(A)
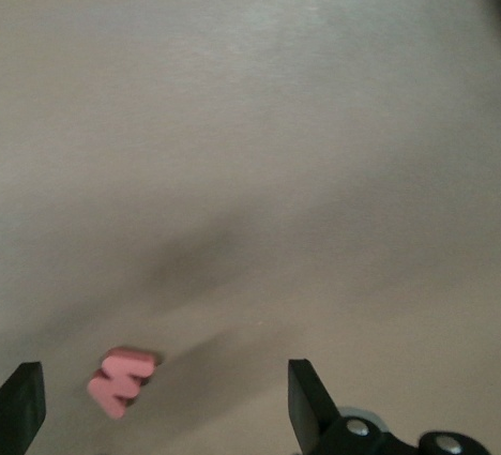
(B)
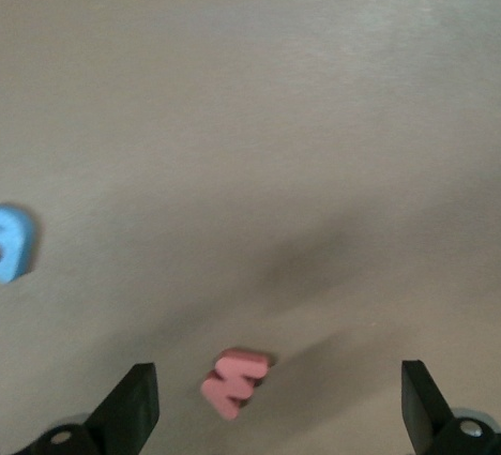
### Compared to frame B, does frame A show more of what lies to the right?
Yes

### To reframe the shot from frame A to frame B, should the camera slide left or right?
Left

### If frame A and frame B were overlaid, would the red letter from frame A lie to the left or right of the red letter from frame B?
Left

